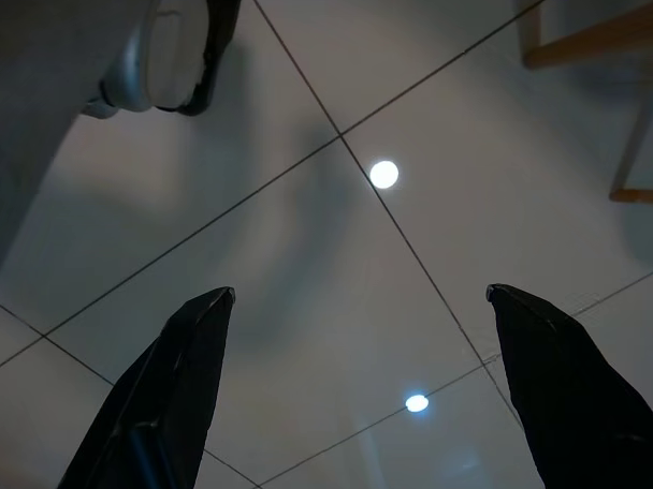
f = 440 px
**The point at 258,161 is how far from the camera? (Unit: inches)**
~23.4 in

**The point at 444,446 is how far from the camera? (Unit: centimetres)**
~90.8 cm

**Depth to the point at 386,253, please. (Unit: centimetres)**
~69.0 cm

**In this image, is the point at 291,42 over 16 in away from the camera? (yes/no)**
yes

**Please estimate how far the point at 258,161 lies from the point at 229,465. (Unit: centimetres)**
~61.9 cm

